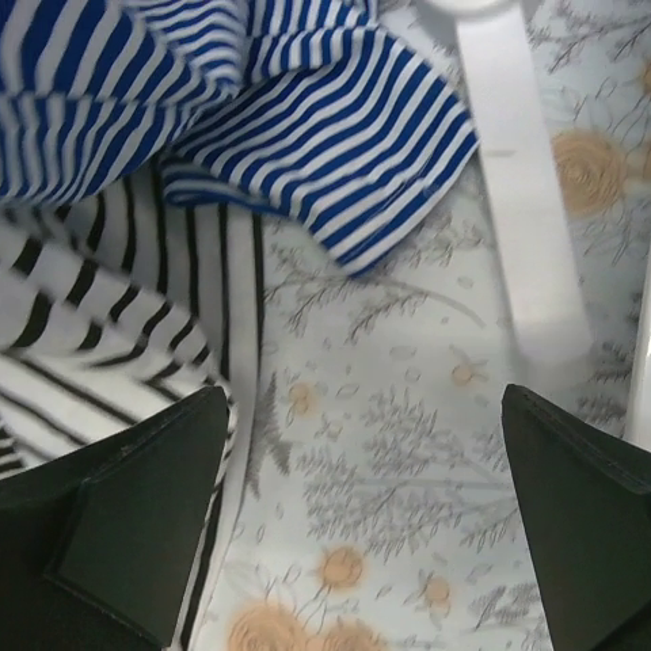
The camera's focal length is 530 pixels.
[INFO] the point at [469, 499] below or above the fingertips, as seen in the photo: Below.
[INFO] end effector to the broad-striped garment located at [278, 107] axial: 6.0 inches.
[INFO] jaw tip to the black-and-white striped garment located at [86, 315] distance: 3.5 inches.
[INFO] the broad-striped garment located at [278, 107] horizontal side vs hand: Left.
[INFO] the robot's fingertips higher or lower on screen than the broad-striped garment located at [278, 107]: Lower.
